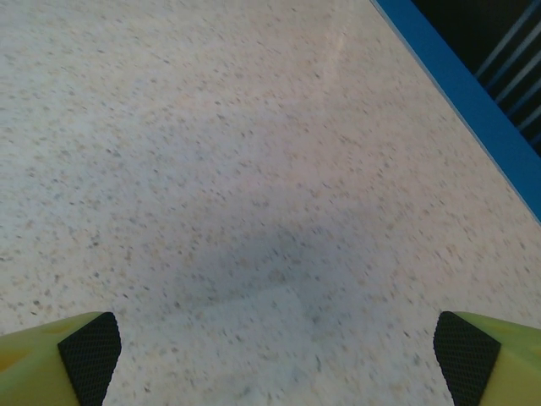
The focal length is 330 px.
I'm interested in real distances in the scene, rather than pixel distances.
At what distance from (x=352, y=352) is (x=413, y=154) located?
0.549 feet

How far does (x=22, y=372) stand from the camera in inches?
2.38

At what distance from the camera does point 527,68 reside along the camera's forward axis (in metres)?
0.299

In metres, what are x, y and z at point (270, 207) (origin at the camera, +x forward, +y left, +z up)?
(0.232, 0.001, -0.001)

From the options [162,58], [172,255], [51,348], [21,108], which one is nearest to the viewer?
[51,348]

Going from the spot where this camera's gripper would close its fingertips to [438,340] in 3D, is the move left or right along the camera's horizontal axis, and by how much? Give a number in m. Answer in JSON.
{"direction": "right", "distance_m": 0.045}

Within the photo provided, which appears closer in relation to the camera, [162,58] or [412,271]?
[412,271]

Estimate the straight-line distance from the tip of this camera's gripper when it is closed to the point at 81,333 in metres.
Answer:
0.049

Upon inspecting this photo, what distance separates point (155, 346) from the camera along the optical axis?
0.181 metres

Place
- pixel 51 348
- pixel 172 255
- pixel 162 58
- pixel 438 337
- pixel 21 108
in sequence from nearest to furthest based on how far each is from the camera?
pixel 51 348
pixel 438 337
pixel 172 255
pixel 21 108
pixel 162 58

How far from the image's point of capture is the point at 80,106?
0.257m

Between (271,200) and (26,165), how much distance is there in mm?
171

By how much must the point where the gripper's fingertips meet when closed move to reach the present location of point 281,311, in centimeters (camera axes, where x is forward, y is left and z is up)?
(10.5, -0.5, -2.8)

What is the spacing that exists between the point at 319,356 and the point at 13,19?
0.377 metres

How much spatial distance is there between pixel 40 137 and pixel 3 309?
0.124 metres

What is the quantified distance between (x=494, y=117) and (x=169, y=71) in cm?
30.5

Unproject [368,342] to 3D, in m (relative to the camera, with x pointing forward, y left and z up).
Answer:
(0.195, -0.058, -0.080)

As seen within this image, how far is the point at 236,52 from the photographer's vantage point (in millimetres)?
309

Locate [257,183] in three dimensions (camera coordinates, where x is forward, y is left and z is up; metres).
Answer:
(0.241, 0.010, 0.017)

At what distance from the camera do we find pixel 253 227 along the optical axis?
0.223 metres

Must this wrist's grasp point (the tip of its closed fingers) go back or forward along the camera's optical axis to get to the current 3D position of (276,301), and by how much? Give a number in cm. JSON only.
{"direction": "forward", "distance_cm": 10.7}

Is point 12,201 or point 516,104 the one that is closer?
point 12,201

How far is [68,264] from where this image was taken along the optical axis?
19.7 centimetres

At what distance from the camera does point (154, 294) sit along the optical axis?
194 mm

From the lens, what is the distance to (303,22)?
0.345 m

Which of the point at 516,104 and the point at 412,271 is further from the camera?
the point at 516,104

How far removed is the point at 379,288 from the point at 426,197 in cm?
8.7
